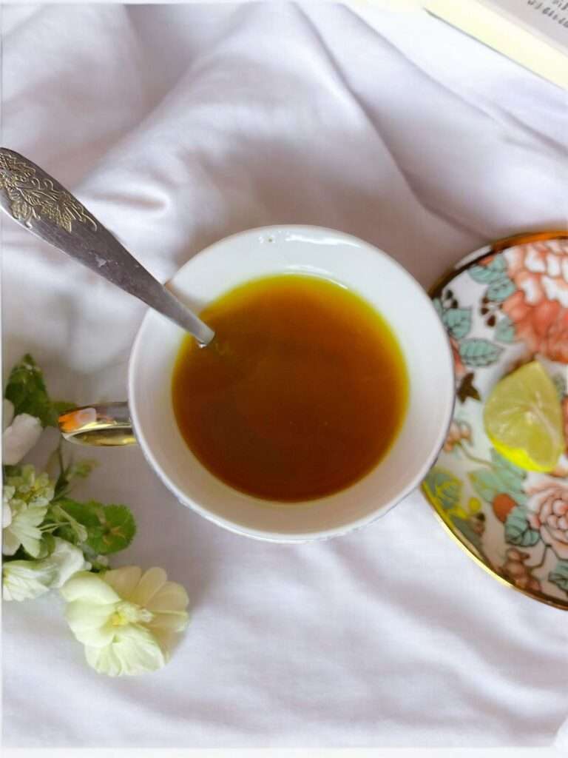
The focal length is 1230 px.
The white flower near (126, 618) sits 35.5 cm from the camera.
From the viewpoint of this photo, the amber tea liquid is 36.9 cm away.
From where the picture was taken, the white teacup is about 36.6 cm away.
